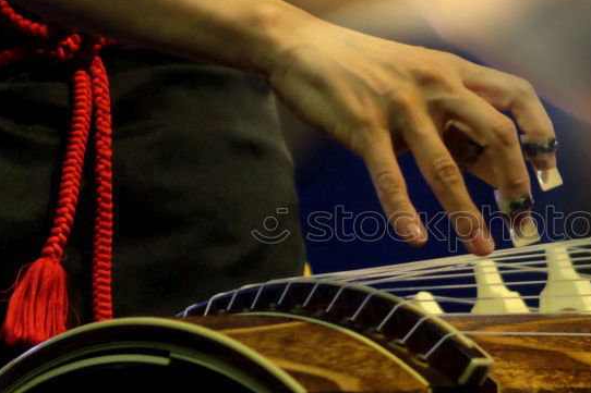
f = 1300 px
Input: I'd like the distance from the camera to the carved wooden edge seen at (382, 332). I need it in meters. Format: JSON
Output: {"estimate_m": 0.841}
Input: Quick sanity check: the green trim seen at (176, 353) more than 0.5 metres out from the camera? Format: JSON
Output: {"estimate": true}
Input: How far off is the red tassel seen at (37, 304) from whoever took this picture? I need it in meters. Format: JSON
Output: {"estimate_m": 1.022}
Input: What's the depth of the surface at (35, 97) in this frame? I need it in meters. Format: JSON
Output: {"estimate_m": 1.110}
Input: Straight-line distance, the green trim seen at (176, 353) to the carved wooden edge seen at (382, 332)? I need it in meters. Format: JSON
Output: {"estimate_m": 0.134}
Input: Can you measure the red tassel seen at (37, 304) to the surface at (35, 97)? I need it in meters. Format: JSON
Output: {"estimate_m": 0.195}
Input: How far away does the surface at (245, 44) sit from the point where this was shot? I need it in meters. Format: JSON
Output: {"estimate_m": 1.040}
